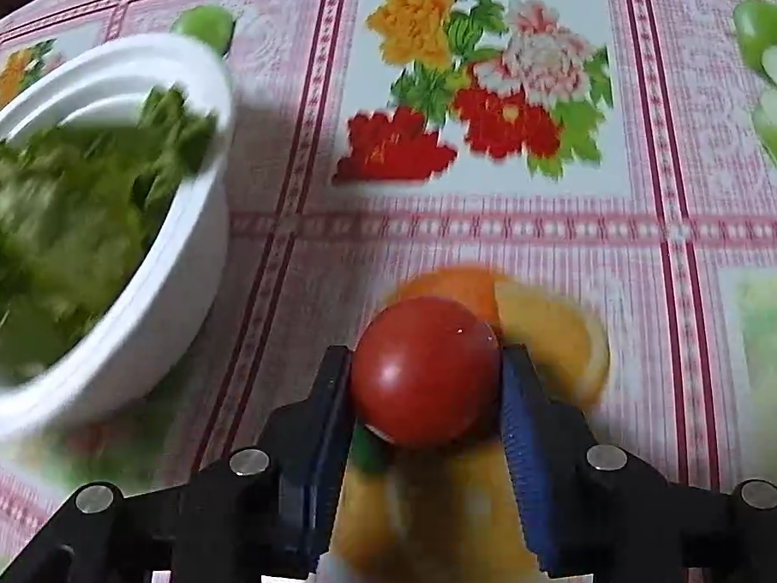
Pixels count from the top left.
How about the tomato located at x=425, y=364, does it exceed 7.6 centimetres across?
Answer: Nope
